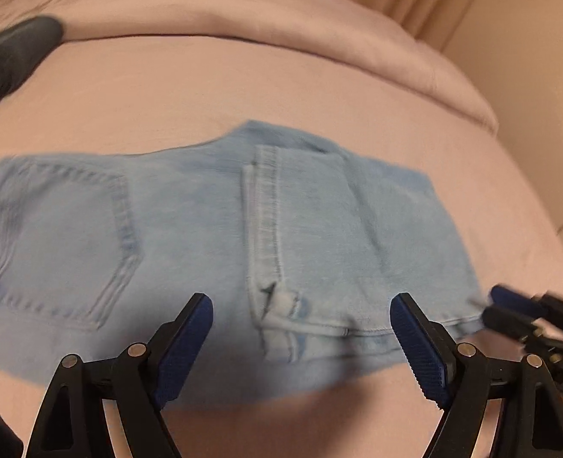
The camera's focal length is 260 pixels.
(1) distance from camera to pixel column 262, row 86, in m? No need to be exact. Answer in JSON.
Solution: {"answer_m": 0.31}
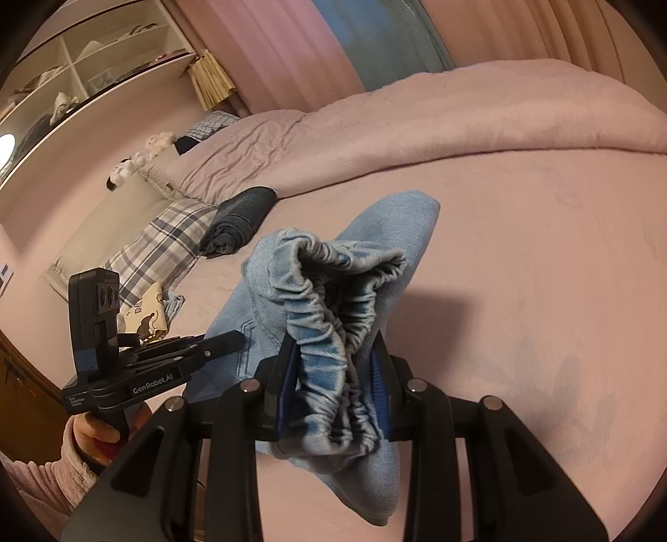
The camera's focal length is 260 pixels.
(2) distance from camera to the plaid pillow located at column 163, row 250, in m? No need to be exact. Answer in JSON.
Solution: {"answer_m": 0.69}
